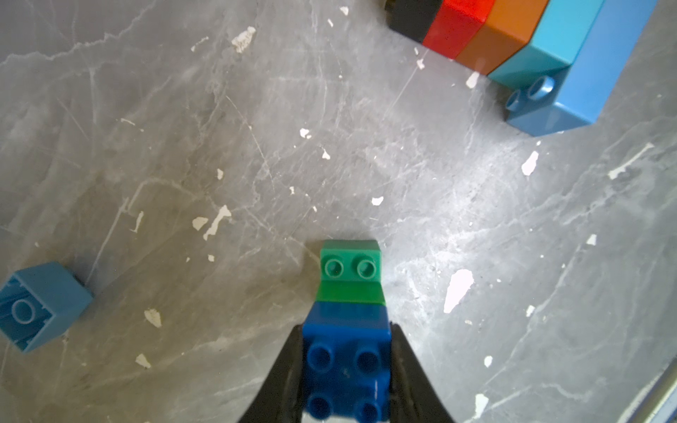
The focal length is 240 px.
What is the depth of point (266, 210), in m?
0.140
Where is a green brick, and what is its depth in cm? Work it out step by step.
Location: (349, 259)
Endpoints: (320, 261), (380, 261)
Apparent size = 380 - 320 = 60 px
True size: about 3.0 cm
Distance from the camera = focal length * true size / apparent size = 240 * 3.0 / 60 = 12.0 cm
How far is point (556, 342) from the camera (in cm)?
13.9
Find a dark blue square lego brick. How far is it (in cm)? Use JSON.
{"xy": [346, 329], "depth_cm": 8.1}
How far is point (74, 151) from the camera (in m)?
0.142
